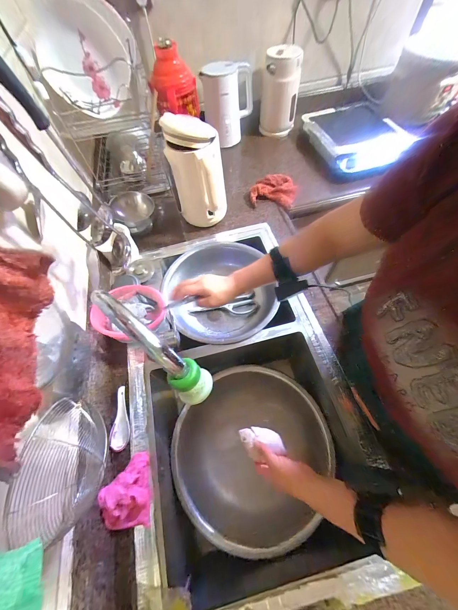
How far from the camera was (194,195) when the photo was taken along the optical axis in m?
0.692

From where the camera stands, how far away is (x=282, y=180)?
85.3 cm

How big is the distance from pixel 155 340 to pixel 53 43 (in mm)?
806

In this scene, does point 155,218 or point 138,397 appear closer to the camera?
point 138,397

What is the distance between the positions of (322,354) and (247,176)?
2.476 feet

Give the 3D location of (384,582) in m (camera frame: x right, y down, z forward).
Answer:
(0.253, 0.453, 0.378)

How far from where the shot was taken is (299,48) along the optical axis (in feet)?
2.817

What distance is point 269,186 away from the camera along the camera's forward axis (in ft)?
2.716

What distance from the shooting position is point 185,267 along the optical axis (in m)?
0.727

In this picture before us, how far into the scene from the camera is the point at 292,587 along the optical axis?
0.387 m

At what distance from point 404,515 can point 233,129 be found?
1.264m

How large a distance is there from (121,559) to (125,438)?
189 mm

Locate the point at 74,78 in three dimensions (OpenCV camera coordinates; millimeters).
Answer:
(-381, -560, 572)

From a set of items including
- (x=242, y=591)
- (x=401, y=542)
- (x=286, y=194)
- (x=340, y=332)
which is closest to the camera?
(x=401, y=542)

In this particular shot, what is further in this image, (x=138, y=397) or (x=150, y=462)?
(x=138, y=397)

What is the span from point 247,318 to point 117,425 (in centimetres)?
42.8

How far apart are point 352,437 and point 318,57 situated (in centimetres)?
134.2

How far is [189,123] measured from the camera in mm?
550

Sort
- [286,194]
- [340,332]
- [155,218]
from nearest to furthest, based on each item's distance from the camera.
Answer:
[340,332] < [155,218] < [286,194]

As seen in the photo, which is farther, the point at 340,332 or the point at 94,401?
the point at 340,332

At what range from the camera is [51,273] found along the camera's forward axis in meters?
0.482

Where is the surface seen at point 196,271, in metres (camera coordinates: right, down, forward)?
(-0.105, -0.107, 0.741)

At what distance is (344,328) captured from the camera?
0.583 m
